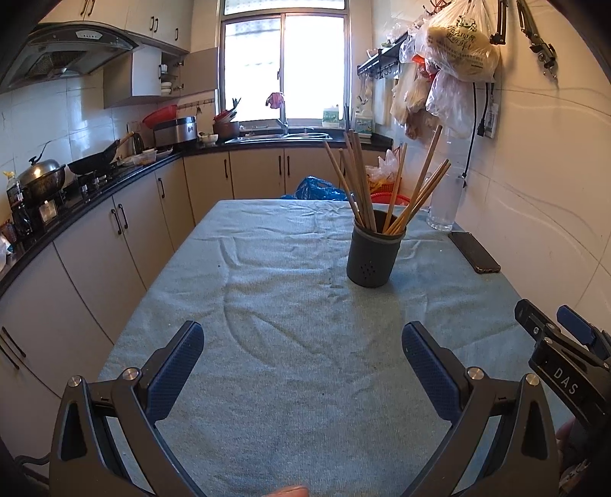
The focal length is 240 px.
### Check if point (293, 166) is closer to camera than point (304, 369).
No

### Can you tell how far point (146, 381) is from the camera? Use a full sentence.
Along the camera's viewing axis, point (146, 381) is 60 mm out.

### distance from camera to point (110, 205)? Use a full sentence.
The distance from the camera to point (110, 205) is 751 mm.

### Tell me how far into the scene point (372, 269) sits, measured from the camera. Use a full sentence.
The distance from the camera to point (372, 269) is 338 mm.

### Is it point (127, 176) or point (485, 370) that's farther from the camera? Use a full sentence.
Of point (127, 176) and point (485, 370), the one with the larger depth is point (127, 176).

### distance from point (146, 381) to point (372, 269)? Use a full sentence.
The straight-line distance between point (146, 381) and point (372, 269) is 320 mm.

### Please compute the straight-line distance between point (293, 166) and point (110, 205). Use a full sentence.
A straight line from point (293, 166) to point (110, 205) would be 1099 mm long.

